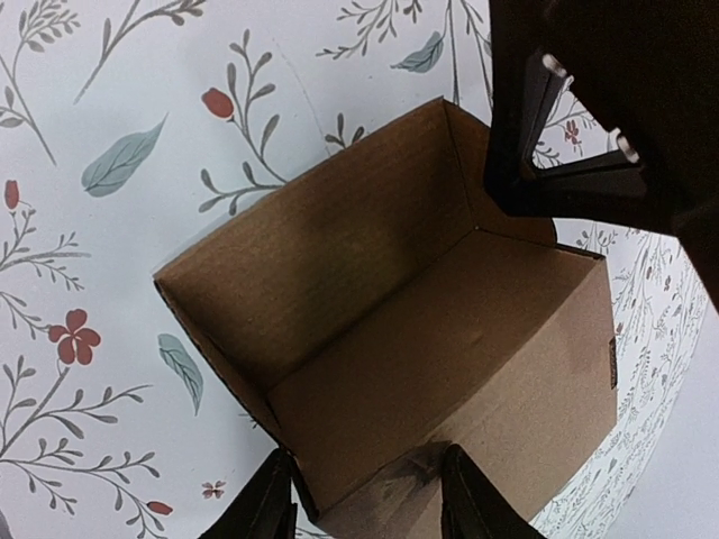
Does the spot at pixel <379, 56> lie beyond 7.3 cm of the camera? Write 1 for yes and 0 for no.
1

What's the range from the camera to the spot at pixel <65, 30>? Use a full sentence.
The range from the camera to the spot at pixel <65, 30> is 7.4 cm.

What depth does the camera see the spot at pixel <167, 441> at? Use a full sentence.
The spot at pixel <167, 441> is at a depth of 11.7 cm.

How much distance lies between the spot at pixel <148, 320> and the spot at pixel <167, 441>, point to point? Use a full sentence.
distance from the spot at pixel <148, 320> to the spot at pixel <167, 441> is roughly 4.8 cm

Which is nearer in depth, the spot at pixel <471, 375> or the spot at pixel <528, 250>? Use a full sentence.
Between the spot at pixel <528, 250> and the spot at pixel <471, 375>, the nearer to the camera turns out to be the spot at pixel <471, 375>.

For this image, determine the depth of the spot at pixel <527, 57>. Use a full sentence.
The spot at pixel <527, 57> appears at a camera distance of 6.4 cm.

